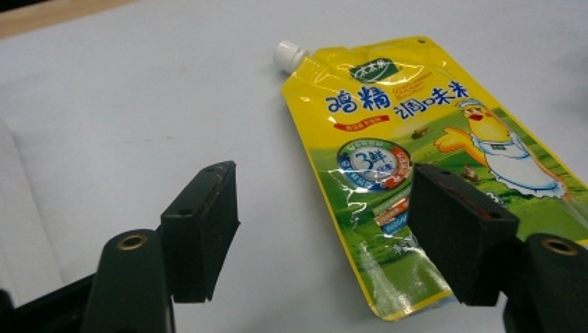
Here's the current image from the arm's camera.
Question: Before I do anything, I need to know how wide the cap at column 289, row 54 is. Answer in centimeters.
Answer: 2.3 centimeters

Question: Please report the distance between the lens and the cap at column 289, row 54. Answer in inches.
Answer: 9.1 inches

